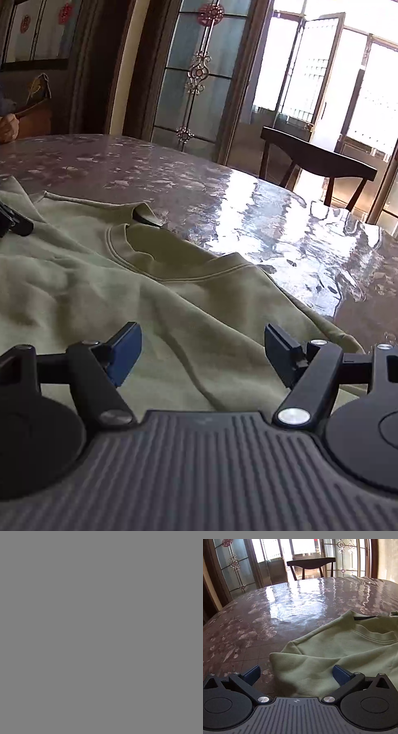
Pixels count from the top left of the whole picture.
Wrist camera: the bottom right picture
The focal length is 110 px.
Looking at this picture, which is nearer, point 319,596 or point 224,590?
point 319,596

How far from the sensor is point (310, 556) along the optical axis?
71.18 inches

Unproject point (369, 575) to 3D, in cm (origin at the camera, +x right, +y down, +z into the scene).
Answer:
(159.7, -139.2, 193.8)

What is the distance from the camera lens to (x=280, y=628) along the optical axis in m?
0.26

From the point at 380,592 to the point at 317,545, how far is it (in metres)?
2.01

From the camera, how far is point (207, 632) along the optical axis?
317mm

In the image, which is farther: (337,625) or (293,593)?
(293,593)

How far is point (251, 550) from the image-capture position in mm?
1526

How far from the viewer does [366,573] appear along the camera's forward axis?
1.90 m

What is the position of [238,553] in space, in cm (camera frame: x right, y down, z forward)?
(-124.1, -172.3, 155.2)

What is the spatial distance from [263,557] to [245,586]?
0.74 m

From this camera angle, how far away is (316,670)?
0.13 m

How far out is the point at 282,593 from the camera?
437mm

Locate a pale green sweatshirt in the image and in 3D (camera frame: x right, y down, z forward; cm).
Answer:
(348,647), at (8.4, 1.8, 18.4)

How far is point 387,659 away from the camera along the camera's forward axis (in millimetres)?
143

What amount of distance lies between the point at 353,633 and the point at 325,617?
87mm

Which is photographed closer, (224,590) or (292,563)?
(292,563)

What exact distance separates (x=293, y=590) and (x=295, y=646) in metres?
0.33

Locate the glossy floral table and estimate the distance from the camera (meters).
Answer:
(295, 599), 0.370 meters
